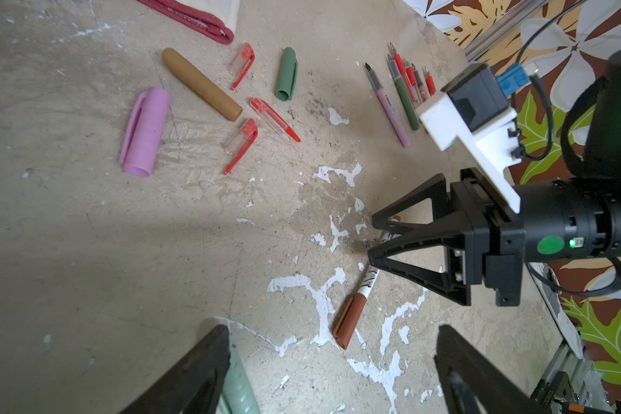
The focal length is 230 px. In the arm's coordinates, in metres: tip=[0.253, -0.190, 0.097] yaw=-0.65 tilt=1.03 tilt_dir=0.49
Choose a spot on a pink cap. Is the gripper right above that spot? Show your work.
Pink cap: pixel (145, 128)
Going straight down, the gripper lands at: (261, 331)
Gap right in the image ≈ -0.092 m
Gap up in the image ≈ 0.107 m
Image right, in the arm's axes = (cos(yaw), sin(yaw)) = (cos(-0.65), sin(-0.65)) = (0.796, -0.605)
Image up, in the arm's axes = (-sin(yaw), cos(yaw)) = (0.605, 0.796)
Move = gap right · image right + gap up · image up = -0.092 · (0.796, -0.605) + 0.107 · (0.605, 0.796) = (-0.008, 0.141) m
Target = tip + move = (0.253, -0.190) + (-0.008, 0.141) = (0.245, -0.049) m
Length of the move = √((-0.008)² + 0.141²) = 0.141 m
Lined up (within 0.02 m)? 0.141 ≥ 0.02, so no
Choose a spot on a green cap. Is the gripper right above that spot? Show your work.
Green cap: pixel (289, 63)
Going straight down, the gripper lands at: (261, 331)
Gap right in the image ≈ -0.007 m (measured in the arm's xy plane; from this camera angle, the point appears right of the landing spot)
Gap up in the image ≈ 0.223 m
Image right, in the arm's axes = (cos(yaw), sin(yaw)) = (cos(-0.65), sin(-0.65)) = (0.796, -0.605)
Image up, in the arm's axes = (-sin(yaw), cos(yaw)) = (0.605, 0.796)
Move = gap right · image right + gap up · image up = -0.007 · (0.796, -0.605) + 0.223 · (0.605, 0.796) = (0.129, 0.182) m
Target = tip + move = (0.253, -0.190) + (0.129, 0.182) = (0.382, -0.008) m
Length of the move = √(0.129² + 0.182²) = 0.223 m
Lined up (within 0.02 m)? 0.223 ≥ 0.02, so no
